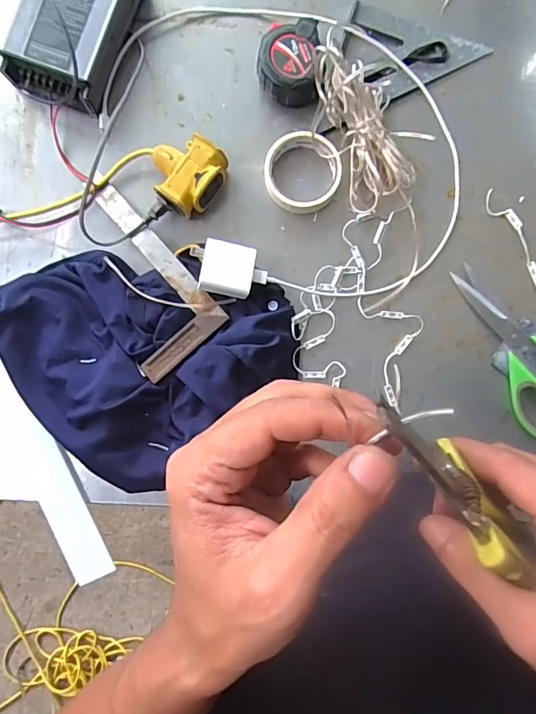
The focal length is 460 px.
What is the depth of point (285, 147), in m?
0.53
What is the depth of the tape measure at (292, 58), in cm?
54.7
